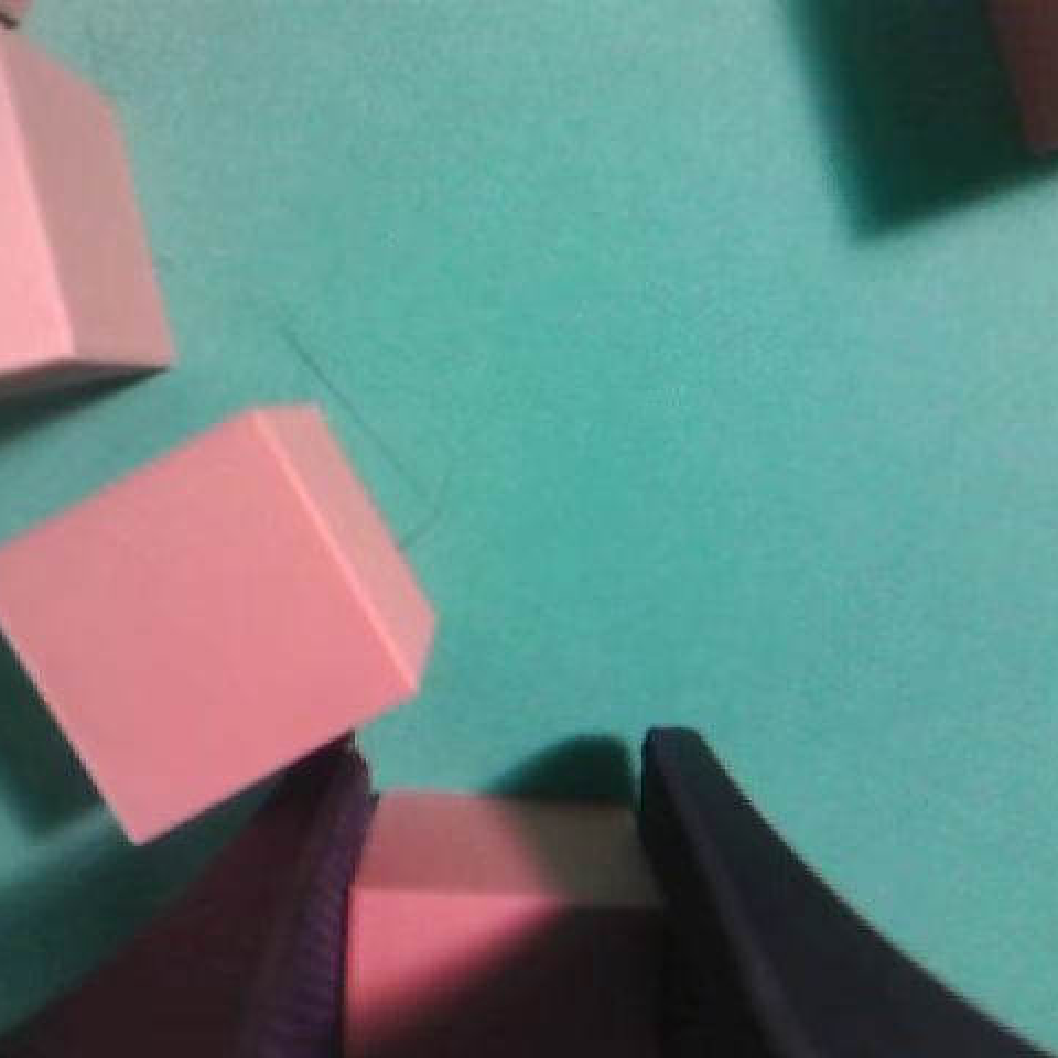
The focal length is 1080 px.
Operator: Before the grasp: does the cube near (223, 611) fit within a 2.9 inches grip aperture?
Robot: Yes
